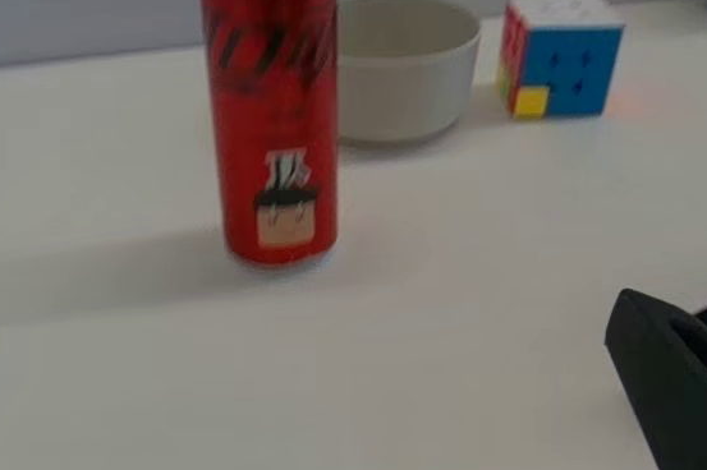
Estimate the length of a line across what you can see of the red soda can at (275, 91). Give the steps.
True size ≈ 5.3 cm
Endpoints: (211, 91), (335, 91)
Size in pixels = 335 - 211 = 124 px
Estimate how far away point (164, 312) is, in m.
0.388
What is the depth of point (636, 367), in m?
0.117
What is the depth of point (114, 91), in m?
0.586
